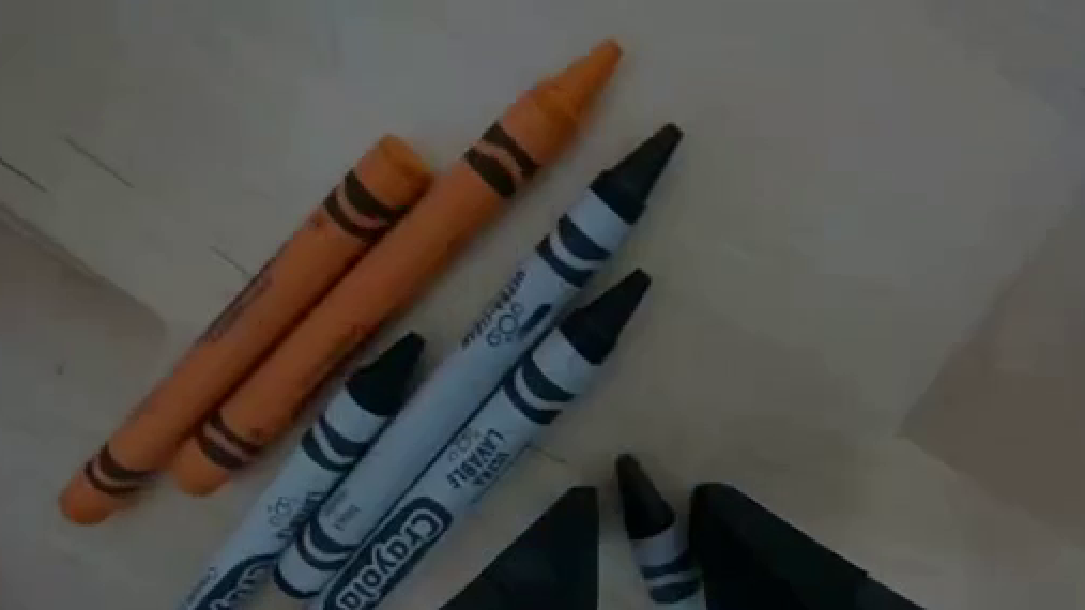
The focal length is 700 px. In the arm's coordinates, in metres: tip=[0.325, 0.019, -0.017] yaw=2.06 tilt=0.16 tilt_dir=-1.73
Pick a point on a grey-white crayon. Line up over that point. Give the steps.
Grey-white crayon: pixel (572, 253)
Spot straight below the gripper: (658, 506)
Gap right in the image ≈ -0.011 m
Gap up in the image ≈ 0.039 m
Image right, in the arm's axes = (cos(yaw), sin(yaw)) = (cos(2.06), sin(2.06)) = (-0.470, 0.883)
Image up, in the arm's axes = (-sin(yaw), cos(yaw)) = (-0.883, -0.470)
Move = gap right × image right + gap up × image up = -0.011 × (-0.470, 0.883) + 0.039 × (-0.883, -0.470) = (-0.029, -0.028) m
Goal = tip + move = (0.325, 0.019) + (-0.029, -0.028) = (0.296, -0.009) m
Length of the move = √((-0.029)² + (-0.028)²) = 0.040 m
Lined up before moving (within 0.02 m)? 0.040 ≥ 0.02, so no
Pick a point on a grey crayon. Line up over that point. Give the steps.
Grey crayon: pixel (544, 384)
Spot straight below the gripper: (658, 506)
Gap right in the image ≈ -0.015 m
Gap up in the image ≈ 0.023 m
Image right, in the arm's axes = (cos(yaw), sin(yaw)) = (cos(2.06), sin(2.06)) = (-0.470, 0.883)
Image up, in the arm's axes = (-sin(yaw), cos(yaw)) = (-0.883, -0.470)
Move = gap right × image right + gap up × image up = -0.015 × (-0.470, 0.883) + 0.023 × (-0.883, -0.470) = (-0.013, -0.024) m
Goal = tip + move = (0.325, 0.019) + (-0.013, -0.024) = (0.312, -0.005) m
Length of the move = √((-0.013)² + (-0.024)²) = 0.027 m
Lined up before moving (within 0.02 m)? 0.027 ≥ 0.02, so no
